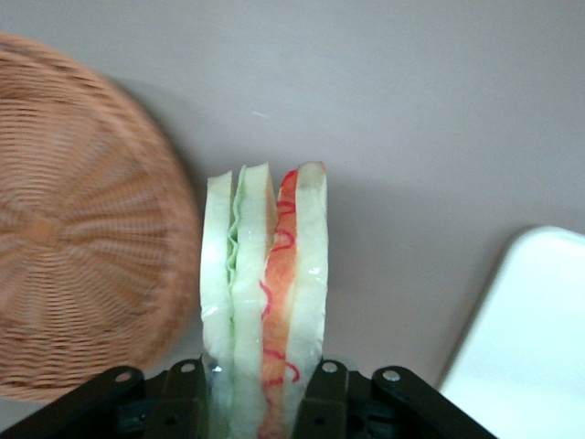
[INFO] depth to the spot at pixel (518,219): 31cm
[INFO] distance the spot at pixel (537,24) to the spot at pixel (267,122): 22cm
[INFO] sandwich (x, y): (265,303)
